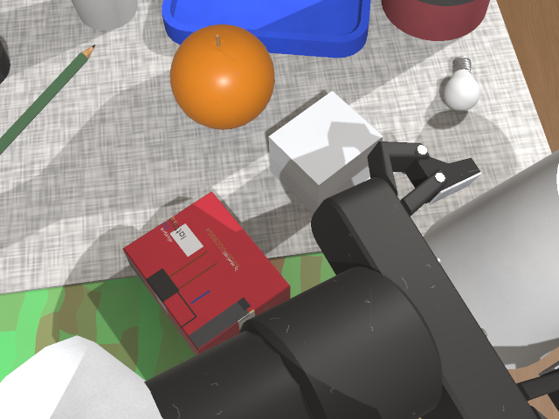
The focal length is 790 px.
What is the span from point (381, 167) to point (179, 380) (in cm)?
13.5

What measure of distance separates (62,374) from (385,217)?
0.143 metres

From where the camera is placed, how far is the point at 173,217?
528mm

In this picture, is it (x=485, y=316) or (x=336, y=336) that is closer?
(x=336, y=336)

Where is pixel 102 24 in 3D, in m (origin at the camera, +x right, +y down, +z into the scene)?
(-0.143, -0.150, 0.636)

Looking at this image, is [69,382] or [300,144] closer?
[69,382]

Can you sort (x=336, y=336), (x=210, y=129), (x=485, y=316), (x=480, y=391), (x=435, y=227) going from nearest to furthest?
(x=336, y=336) < (x=480, y=391) < (x=485, y=316) < (x=435, y=227) < (x=210, y=129)

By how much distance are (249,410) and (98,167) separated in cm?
35.3

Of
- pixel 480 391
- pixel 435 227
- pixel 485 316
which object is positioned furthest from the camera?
pixel 435 227

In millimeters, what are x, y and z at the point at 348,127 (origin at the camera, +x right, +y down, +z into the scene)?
(47, -57, 539)

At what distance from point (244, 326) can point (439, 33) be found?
397 mm

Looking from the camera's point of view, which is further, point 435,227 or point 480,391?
point 435,227

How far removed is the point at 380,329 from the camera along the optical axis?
0.943 feet

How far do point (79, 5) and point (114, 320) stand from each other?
10.21 inches

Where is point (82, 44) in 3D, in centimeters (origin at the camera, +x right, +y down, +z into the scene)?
(-16.0, -13.3, 63.7)

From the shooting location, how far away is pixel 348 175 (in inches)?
21.38

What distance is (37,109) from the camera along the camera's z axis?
59.9 centimetres

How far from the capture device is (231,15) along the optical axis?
64.6cm

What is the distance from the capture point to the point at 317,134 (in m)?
0.537

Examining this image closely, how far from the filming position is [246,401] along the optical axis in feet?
0.878

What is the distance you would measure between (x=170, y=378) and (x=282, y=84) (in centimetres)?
37.5

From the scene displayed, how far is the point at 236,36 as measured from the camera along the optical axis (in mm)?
550

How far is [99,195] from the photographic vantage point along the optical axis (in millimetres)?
569
